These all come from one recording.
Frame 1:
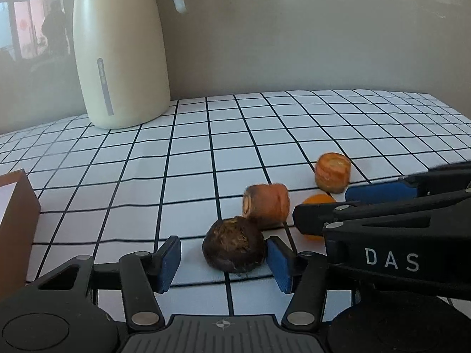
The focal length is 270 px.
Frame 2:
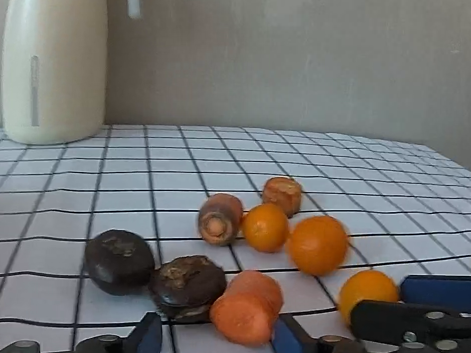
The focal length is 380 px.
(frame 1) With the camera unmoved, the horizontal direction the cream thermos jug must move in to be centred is right.
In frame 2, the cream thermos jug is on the left.
